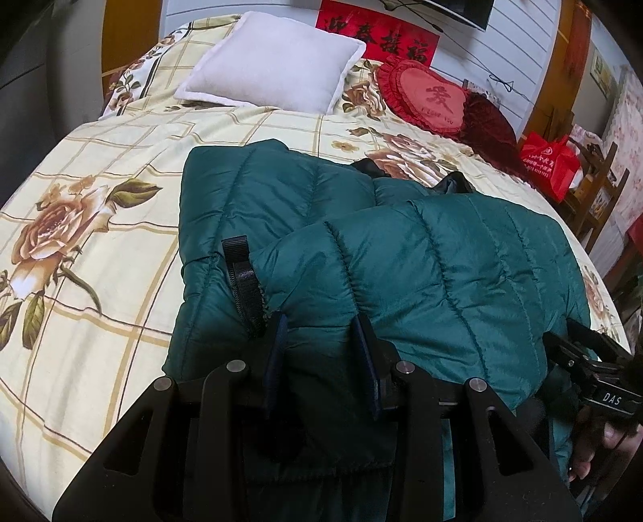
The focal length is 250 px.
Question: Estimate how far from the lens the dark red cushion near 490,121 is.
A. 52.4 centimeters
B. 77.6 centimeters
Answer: B

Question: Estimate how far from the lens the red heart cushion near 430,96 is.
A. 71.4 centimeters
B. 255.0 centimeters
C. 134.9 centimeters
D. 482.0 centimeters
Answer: A

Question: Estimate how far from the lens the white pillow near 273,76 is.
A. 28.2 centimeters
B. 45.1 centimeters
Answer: B

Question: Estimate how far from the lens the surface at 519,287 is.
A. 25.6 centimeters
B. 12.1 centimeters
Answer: B

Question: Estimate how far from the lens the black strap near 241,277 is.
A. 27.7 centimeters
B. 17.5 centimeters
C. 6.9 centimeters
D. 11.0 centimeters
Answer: D

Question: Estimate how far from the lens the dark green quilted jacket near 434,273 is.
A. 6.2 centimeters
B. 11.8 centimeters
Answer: B

